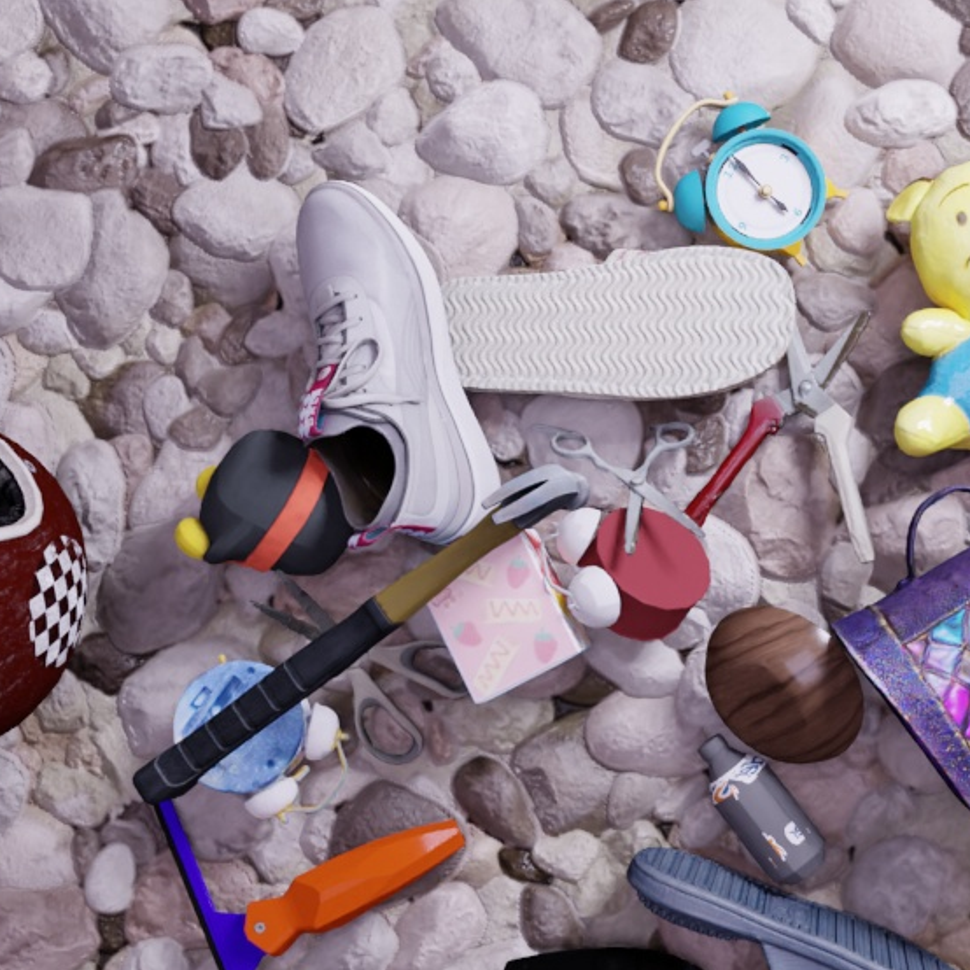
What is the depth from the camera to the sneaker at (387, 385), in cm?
107.0
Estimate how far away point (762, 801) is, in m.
1.065
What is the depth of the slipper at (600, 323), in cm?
111.5
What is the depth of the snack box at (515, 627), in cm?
108.2
